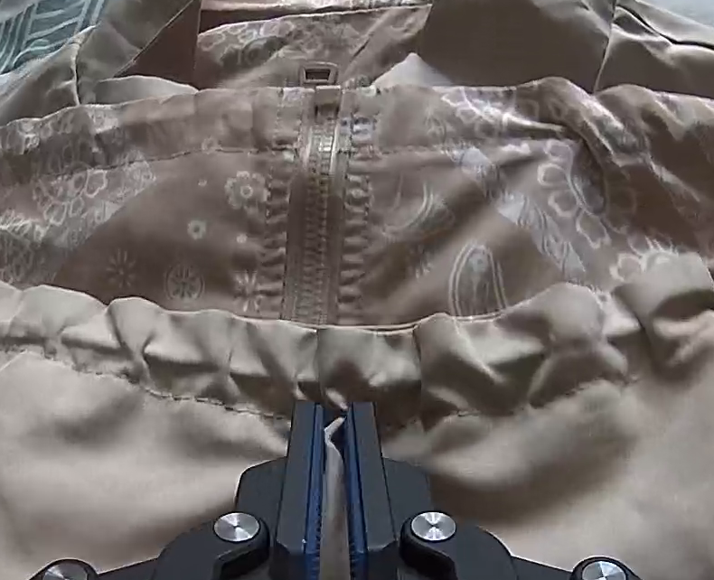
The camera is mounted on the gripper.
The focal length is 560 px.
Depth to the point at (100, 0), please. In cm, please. 24.4 cm
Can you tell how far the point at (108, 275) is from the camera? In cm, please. 15.8 cm
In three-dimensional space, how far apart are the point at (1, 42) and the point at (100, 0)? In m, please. 0.067 m
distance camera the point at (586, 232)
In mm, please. 146 mm
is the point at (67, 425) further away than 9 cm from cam yes
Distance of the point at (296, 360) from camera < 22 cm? yes
